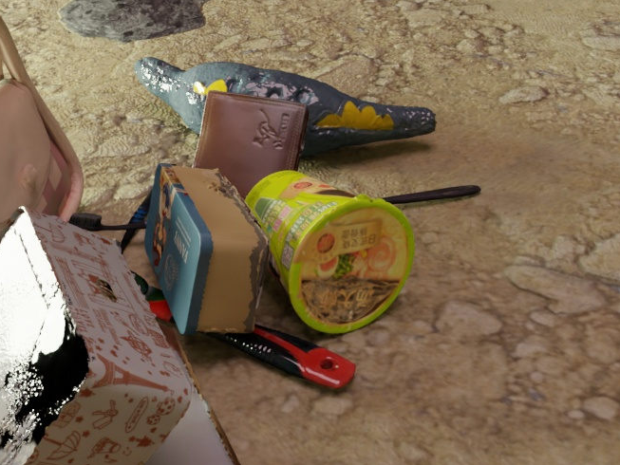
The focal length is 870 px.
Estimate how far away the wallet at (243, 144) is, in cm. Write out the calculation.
Edges: (198, 138), (299, 158)
Real size ≈ 9.8 cm
Apparent size = √((299 - 198)² + (158 - 138)²) = 103 px
Depth = focal length · real size / apparent size = 870 · 9.8 / 103 = 82.8 cm
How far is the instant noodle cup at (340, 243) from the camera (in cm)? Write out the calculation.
Edges: (269, 250), (414, 250)
Real size ≈ 11.9 cm
Apparent size = 414 - 269 = 145 px
Depth = focal length · real size / apparent size = 870 · 11.9 / 145 = 71.4 cm
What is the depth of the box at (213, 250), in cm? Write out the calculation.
Edges: (204, 168), (204, 332)
Real size ≈ 13.1 cm
Apparent size = 332 - 168 = 164 px
Depth = focal length · real size / apparent size = 870 · 13.1 / 164 = 69.5 cm
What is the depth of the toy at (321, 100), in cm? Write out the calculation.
Edges: (134, 67), (434, 130)
Real size ≈ 32.6 cm
Apparent size = √((434 - 134)² + (130 - 67)²) = 307 px
Depth = focal length · real size / apparent size = 870 · 32.6 / 307 = 92.4 cm
